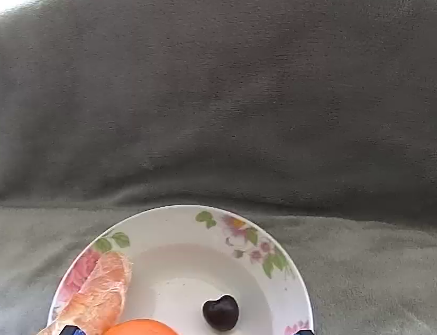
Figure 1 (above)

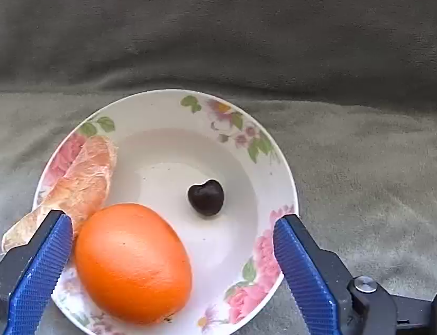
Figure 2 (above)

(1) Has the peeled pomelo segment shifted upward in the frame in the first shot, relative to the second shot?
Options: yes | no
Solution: no
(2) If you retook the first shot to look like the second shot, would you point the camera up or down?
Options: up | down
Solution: down
